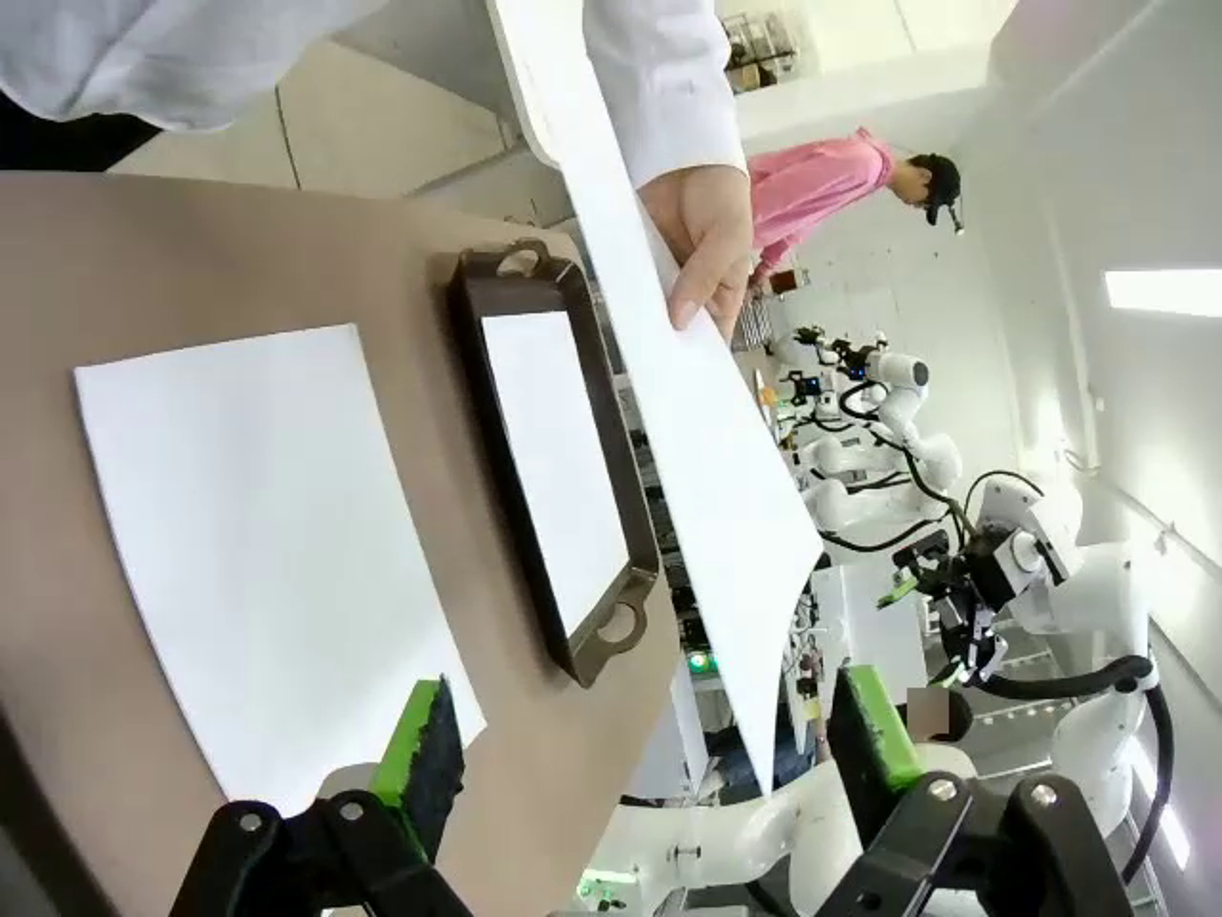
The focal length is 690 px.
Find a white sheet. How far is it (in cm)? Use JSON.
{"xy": [291, 606], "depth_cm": 33.0}
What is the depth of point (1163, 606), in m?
2.465
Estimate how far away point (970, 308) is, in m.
4.437
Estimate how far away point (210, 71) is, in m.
0.358
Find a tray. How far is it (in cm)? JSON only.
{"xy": [499, 285], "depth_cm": 61.9}
